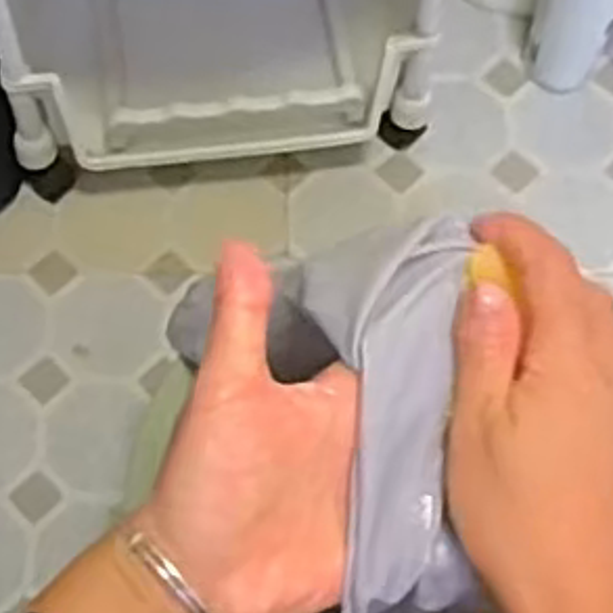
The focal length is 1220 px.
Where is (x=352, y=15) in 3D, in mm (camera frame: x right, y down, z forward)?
(38, -247, 1054)

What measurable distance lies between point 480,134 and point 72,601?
772mm

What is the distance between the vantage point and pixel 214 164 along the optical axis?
3.479 ft

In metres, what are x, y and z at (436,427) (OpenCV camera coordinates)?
(0.046, 0.044, 0.439)

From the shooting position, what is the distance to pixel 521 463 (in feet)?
1.356

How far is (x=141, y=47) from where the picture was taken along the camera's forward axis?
1071 millimetres

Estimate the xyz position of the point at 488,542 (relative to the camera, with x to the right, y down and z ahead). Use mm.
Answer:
(61, 79, 412)

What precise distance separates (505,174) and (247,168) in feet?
0.727

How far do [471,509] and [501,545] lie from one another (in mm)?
16

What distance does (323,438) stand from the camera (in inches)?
16.62

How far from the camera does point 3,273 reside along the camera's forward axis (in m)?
1.000

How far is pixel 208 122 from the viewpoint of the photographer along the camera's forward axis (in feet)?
3.248

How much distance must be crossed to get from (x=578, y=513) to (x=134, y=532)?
14.6cm

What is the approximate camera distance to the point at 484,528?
1.357 feet

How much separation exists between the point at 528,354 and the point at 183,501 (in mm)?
132

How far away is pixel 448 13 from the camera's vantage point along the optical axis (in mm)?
1131

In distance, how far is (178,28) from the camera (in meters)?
1.079
